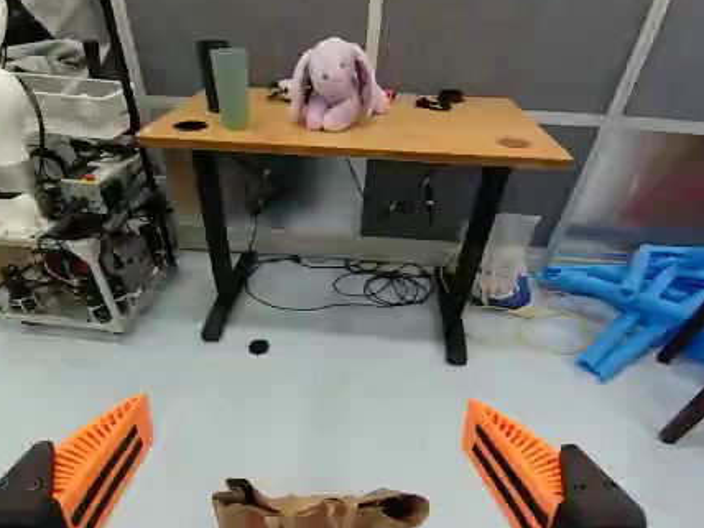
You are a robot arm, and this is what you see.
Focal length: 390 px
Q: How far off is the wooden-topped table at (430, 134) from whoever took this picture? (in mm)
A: 1107 mm.
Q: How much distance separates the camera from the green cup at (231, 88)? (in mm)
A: 1008 mm.
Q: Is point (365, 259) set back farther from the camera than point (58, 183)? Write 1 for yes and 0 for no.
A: 1
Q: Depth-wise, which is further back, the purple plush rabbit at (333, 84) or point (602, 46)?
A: Point (602, 46).
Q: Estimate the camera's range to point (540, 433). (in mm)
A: 1161 mm.
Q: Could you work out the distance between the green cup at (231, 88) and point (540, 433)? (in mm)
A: 1277 mm.
